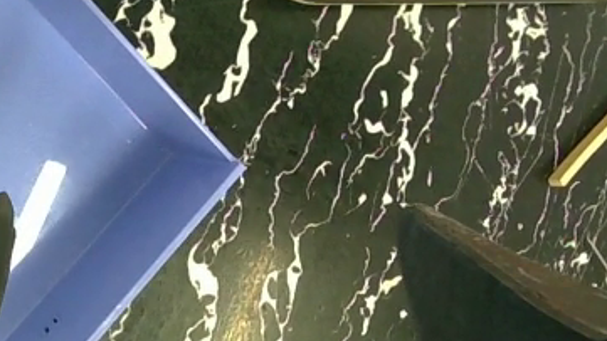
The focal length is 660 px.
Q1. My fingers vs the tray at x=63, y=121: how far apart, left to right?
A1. 78 millimeters to the left

